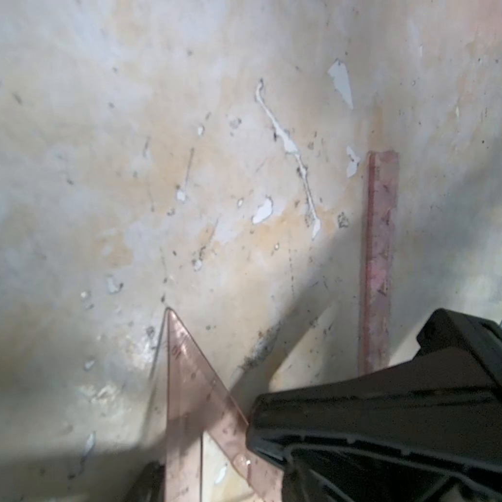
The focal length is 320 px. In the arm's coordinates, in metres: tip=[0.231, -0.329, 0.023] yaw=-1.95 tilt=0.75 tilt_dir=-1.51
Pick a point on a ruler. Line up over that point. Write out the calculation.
Ruler: at (201, 404)
Spot straight below the gripper: (231, 475)
Gap right in the image ≈ -0.001 m
Gap up in the image ≈ 0.016 m
Image right, in the arm's axes = (cos(yaw), sin(yaw)) = (cos(-1.95), sin(-1.95)) = (-0.370, -0.929)
Image up, in the arm's axes = (-sin(yaw), cos(yaw)) = (0.929, -0.370)
Move = gap right × image right + gap up × image up = -0.001 × (-0.370, -0.929) + 0.016 × (0.929, -0.370) = (0.015, -0.005) m
New position = tip + move = (0.231, -0.329) + (0.015, -0.005) = (0.246, -0.334) m
Distance to move = √(0.015² + (-0.005)²) = 0.016 m
Lined up to begin with (within 0.02 m)? 0.016 < 0.02, so yes
